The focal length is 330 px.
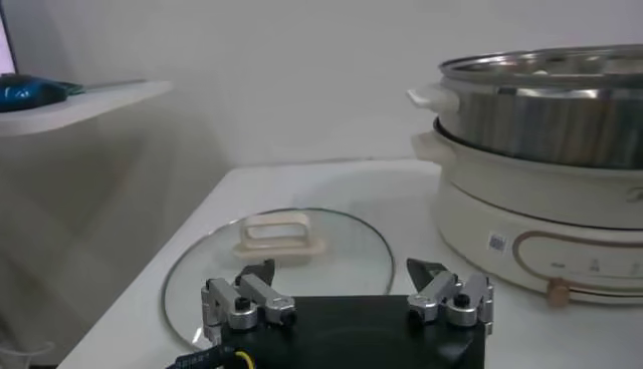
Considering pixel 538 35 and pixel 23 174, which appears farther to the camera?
pixel 23 174

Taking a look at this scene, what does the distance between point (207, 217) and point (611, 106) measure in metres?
0.521

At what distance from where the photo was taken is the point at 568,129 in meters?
0.262

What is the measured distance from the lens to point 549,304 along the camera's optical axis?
322mm

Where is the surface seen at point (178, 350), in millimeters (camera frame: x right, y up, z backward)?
(-133, -149, -305)

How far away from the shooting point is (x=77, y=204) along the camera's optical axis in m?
0.824

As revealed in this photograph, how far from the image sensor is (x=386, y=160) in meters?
0.735

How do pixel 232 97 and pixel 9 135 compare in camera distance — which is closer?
pixel 9 135

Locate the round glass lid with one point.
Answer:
(332, 242)

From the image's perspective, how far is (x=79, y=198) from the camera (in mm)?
817

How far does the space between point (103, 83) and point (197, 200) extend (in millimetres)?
314

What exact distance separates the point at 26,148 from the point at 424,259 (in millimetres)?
911

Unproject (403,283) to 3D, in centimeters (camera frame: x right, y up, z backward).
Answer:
(9.2, -10.5, -37.2)

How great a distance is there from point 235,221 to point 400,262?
269 mm

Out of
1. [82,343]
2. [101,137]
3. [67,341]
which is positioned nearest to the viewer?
[82,343]

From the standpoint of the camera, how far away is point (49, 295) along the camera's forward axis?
3.107 feet

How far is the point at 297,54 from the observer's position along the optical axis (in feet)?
2.179

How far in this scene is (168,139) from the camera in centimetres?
75.0
